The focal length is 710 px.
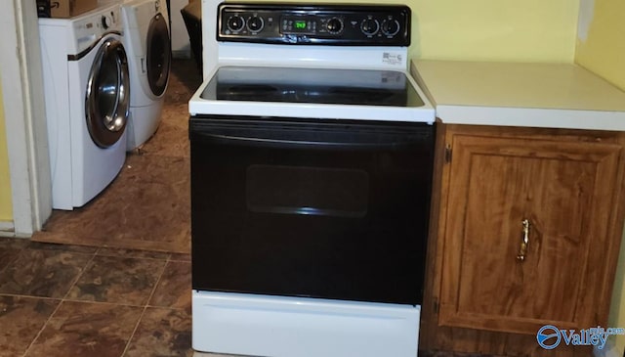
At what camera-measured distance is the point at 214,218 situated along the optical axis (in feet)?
6.83

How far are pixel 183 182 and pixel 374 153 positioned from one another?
1.93 m

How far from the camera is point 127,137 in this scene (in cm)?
407

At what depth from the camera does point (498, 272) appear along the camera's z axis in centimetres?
211

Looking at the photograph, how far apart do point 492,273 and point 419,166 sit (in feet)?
1.35

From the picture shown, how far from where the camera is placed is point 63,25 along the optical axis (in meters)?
3.05

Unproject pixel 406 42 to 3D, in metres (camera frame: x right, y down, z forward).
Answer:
(0.32, -0.46, 2.43)

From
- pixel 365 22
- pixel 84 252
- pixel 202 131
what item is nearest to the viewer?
pixel 202 131

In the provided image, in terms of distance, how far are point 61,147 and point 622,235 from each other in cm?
236

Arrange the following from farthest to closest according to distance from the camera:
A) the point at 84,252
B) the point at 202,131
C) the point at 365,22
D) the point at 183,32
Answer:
1. the point at 183,32
2. the point at 84,252
3. the point at 365,22
4. the point at 202,131

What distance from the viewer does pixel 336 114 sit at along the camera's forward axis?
77.5 inches

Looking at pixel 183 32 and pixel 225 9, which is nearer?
pixel 225 9

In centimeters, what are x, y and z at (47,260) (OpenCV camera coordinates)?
(-107, 33, 287)

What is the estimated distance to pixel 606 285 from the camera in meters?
2.07

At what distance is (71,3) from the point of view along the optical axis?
10.1ft

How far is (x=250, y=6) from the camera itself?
7.98 ft

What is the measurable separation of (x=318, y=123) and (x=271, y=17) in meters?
0.64

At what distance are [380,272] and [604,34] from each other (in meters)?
1.04

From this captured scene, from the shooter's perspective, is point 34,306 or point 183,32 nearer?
point 34,306

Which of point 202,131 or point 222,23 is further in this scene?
point 222,23

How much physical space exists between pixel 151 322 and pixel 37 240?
878mm

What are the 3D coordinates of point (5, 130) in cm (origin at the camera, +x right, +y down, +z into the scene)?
(-129, -20, 299)

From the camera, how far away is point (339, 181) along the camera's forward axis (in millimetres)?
2025
